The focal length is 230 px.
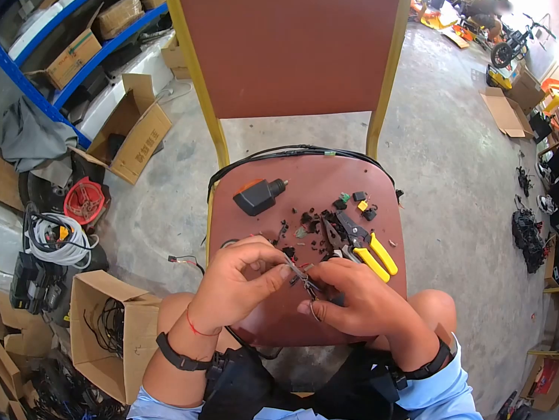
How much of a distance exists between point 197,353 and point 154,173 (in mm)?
986

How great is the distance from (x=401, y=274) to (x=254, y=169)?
367 millimetres

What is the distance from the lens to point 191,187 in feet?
3.176

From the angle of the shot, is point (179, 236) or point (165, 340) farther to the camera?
point (179, 236)

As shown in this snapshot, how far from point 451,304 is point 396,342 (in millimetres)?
185

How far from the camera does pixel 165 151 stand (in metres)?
1.033

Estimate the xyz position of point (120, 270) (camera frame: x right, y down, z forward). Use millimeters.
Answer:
(-747, 283, 865)

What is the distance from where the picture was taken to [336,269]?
251 mm

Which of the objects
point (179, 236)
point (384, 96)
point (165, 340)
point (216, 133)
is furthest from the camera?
point (179, 236)

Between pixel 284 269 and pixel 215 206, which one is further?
pixel 215 206

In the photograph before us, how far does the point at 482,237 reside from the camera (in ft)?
2.622

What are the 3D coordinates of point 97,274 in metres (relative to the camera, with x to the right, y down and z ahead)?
(-0.684, 0.241, 0.636)

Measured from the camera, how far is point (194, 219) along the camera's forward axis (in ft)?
3.041

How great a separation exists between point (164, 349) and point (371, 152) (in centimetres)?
57.2

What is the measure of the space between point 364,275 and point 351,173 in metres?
0.268

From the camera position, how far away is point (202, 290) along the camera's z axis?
237 millimetres

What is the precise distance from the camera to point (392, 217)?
423mm

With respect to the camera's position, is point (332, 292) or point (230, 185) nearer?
point (332, 292)

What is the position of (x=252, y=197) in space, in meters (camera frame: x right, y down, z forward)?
(-0.046, -0.021, 0.395)

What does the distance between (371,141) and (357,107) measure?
8.8 cm

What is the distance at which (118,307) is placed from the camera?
791 millimetres

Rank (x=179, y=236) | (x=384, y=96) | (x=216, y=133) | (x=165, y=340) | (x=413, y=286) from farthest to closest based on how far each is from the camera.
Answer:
1. (x=179, y=236)
2. (x=413, y=286)
3. (x=216, y=133)
4. (x=384, y=96)
5. (x=165, y=340)

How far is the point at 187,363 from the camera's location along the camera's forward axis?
0.768 feet
